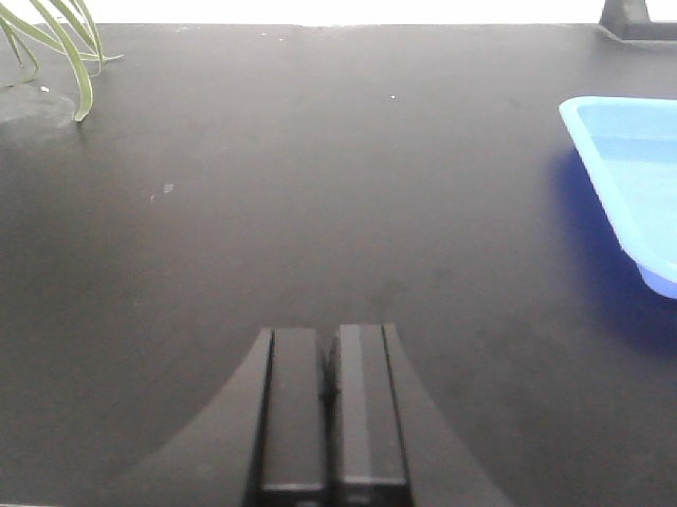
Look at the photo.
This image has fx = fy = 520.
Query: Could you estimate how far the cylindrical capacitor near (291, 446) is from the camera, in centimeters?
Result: This photo doesn't show any cylindrical capacitor.
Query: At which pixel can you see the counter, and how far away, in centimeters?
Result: (318, 190), 41.3 cm
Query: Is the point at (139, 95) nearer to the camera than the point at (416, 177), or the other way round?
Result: the point at (416, 177)
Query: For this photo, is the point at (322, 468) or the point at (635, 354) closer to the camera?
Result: the point at (322, 468)
